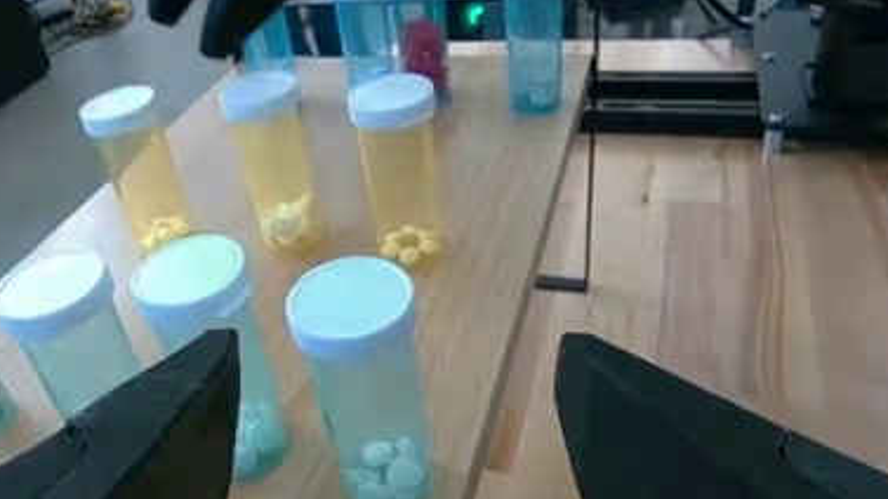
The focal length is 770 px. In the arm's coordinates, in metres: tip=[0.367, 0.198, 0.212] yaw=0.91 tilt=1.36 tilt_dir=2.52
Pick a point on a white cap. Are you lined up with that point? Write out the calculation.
White cap: pixel (352, 302)
Going straight down, the gripper lands: below the picture
Gap right in the picture ≈ -0.012 m
Gap up in the picture ≈ 0.040 m
Picture right, in the arm's axes = (cos(yaw), sin(yaw)) = (cos(0.91), sin(0.91)) = (0.614, 0.790)
Picture up, in the arm's axes = (-sin(yaw), cos(yaw)) = (-0.790, 0.614)
Move = gap right × picture right + gap up × picture up = -0.012 × (0.614, 0.790) + 0.040 × (-0.790, 0.614) = (-0.039, 0.015) m
New position = tip + move = (0.367, 0.198) + (-0.039, 0.015) = (0.328, 0.213) m
Distance to move = √((-0.039)² + 0.015²) = 0.042 m
Lined up (within 0.02 m)? 0.042 ≥ 0.02, so no
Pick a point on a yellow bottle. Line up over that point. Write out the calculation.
Yellow bottle: pixel (121, 123)
Going straight down, the gripper lands: below the picture
Gap right in the picture ≈ -0.090 m
Gap up in the picture ≈ 0.155 m
Picture right, in the arm's axes = (cos(yaw), sin(yaw)) = (cos(0.91), sin(0.91)) = (0.614, 0.790)
Picture up, in the arm's axes = (-sin(yaw), cos(yaw)) = (-0.790, 0.614)
Move = gap right × picture right + gap up × picture up = -0.090 × (0.614, 0.790) + 0.155 × (-0.790, 0.614) = (-0.178, 0.024) m
New position = tip + move = (0.367, 0.198) + (-0.178, 0.024) = (0.189, 0.222) m
Distance to move = √((-0.178)² + 0.024²) = 0.180 m
Lined up before moving (within 0.02 m)? 0.180 ≥ 0.02, so no
